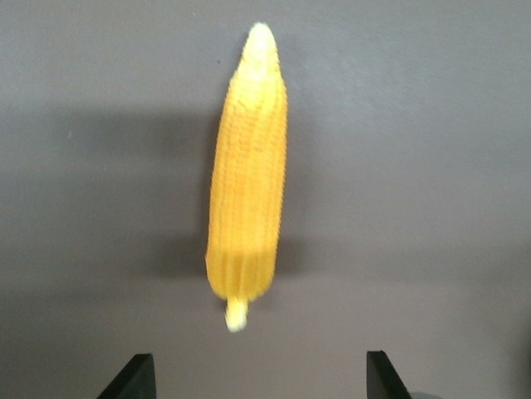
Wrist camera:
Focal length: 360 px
| length estimate for the corn near (249, 170) (centimeters) | 22 |
| the corn near (249, 170) width (real) (centimeters) | 5 |
